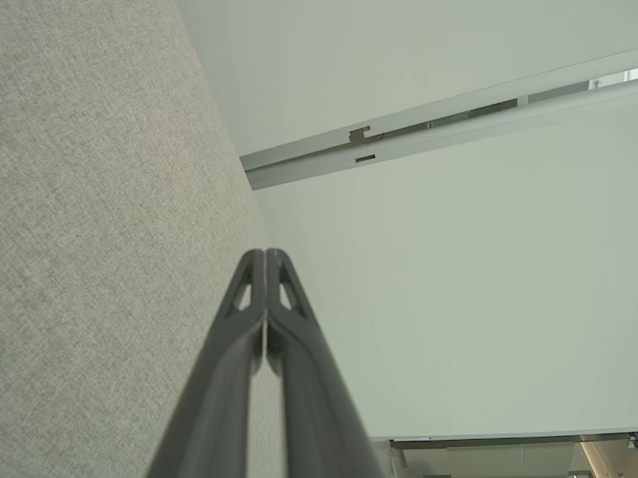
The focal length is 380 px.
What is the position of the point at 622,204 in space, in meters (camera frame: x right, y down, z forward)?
(0.537, -0.062, 0.755)

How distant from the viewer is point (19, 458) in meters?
0.121

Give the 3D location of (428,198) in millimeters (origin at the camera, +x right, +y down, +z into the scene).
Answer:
(204, -76, 759)

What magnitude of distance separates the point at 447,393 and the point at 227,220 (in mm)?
962

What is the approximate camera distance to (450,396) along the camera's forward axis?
1.085 metres

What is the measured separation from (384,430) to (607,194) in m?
0.863

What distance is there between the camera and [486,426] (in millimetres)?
1154

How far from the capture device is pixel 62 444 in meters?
0.139

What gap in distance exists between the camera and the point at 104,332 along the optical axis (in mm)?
169

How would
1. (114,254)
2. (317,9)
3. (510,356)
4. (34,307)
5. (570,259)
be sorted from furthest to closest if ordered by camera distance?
(510,356) → (570,259) → (317,9) → (114,254) → (34,307)

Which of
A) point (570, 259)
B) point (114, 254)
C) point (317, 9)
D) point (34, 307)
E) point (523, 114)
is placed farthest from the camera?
point (570, 259)

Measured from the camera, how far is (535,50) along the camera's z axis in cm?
61.3

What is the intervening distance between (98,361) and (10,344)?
4.4 cm

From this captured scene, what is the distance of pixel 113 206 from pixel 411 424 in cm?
120.2

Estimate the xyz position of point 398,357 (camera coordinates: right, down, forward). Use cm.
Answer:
(19.9, 30.1, 100.6)

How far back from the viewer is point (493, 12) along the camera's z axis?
583 mm

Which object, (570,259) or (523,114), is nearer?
(523,114)

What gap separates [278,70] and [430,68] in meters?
0.239

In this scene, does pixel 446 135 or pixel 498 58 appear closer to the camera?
pixel 498 58

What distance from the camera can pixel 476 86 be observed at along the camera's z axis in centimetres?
64.3

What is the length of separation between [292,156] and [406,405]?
0.806m

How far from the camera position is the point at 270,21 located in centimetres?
58.6

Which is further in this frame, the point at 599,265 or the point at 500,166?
the point at 599,265
